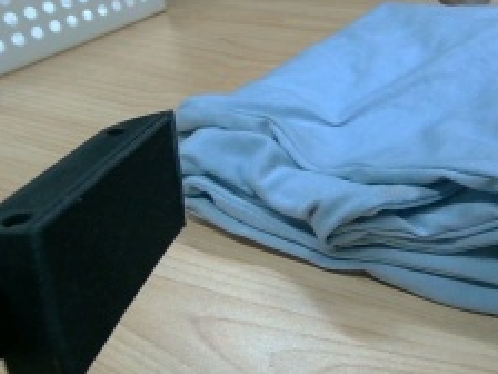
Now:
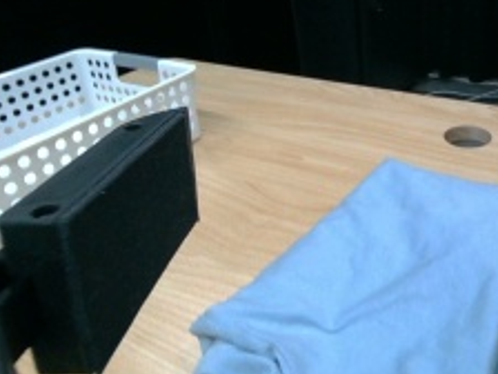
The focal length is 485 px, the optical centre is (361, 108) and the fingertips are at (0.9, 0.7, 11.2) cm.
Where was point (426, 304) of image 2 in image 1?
[452, 81]
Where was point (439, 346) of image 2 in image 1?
[474, 108]
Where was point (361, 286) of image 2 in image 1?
[368, 83]
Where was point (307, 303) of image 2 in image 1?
[305, 100]
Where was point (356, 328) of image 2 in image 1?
[367, 117]
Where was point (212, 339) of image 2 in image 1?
[190, 133]
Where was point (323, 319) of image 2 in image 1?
[325, 114]
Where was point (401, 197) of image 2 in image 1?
[404, 19]
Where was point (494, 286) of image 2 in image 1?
out of view
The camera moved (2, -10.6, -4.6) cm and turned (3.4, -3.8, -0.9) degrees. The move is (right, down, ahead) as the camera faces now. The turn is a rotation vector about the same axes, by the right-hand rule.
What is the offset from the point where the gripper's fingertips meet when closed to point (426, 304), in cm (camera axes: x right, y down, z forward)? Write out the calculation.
In image 1: (452, 81)
Lens distortion: small
Without the rotation = (452, 81) rotated by (-3.4, 3.8, 0.9) degrees = (486, 111)
Parallax in y = 111 - 304 = -193 px
Pixels from centre = 111 - 108 = 3 px
Depth = (focal length * move down - pixels from centre * move ahead) / parallax = (485 * (-10.6) - 3 * (-4.6)) / (-193) = (-5141 - (-13.8)) / (-193) = -5127.2 / (-193) = 26.6 cm
Right of the camera = (x - centre x) * depth / focal length = (426 - 361) * 26.6 / 485 = 3.6 cm
Down from the camera = (y - centre y) * depth / focal length = (304 - 108) * 26.6 / 485 = 10.7 cm
From the fingertips = (right, down, depth) - fingertips = (3.6, 10.7, 26.6) - (0.9, 0.7, 11.2) = (2.7, 10.0, 15.4) cm
Between the fingers? no
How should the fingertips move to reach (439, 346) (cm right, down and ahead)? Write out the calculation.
In image 1: (474, 108)
Lens distortion: small
Without the rotation = (474, 108) rotated by (-3.4, 3.8, 0.9) degrees = (509, 139)
Parallax in y = 139 - 346 = -207 px
Pixels from centre = 139 - 108 = 31 px
Depth = (focal length * move down - pixels from centre * move ahead) / parallax = (485 * (-10.6) - 31 * (-4.6)) / (-207) = (-5141 - (-142.6)) / (-207) = -4998.4 / (-207) = 24.1 cm
Right of the camera = (x - centre x) * depth / focal length = (439 - 361) * 24.1 / 485 = 3.9 cm
Down from the camera = (y - centre y) * depth / focal length = (346 - 108) * 24.1 / 485 = 11.8 cm
From the fingertips = (right, down, depth) - fingertips = (3.9, 11.8, 24.1) - (0.9, 0.7, 11.2) = (3.0, 11.1, 12.9) cm
Between the fingers? no
